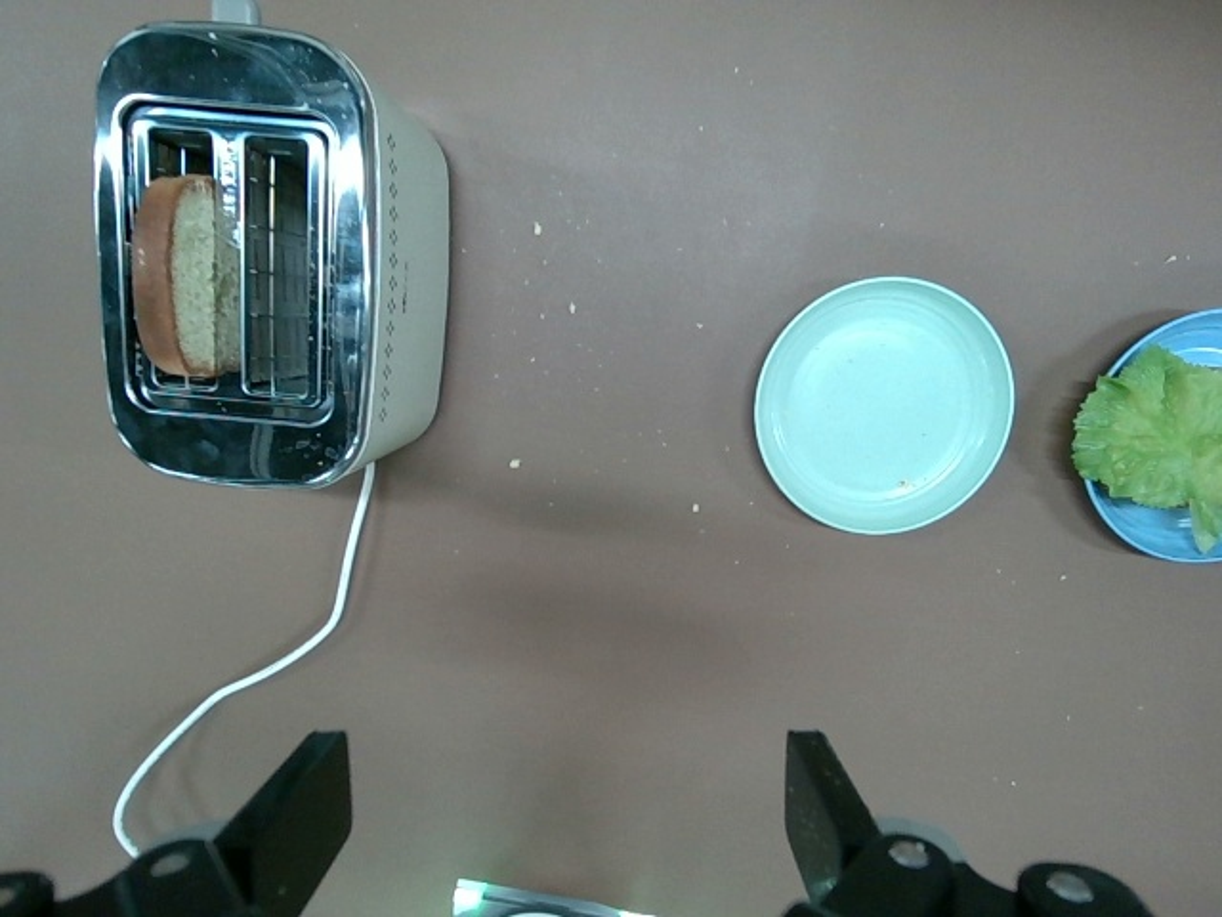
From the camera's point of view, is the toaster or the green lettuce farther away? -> The green lettuce.
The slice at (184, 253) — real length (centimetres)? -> 9.9 cm.
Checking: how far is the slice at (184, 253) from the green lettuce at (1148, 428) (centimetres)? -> 64.3 cm.
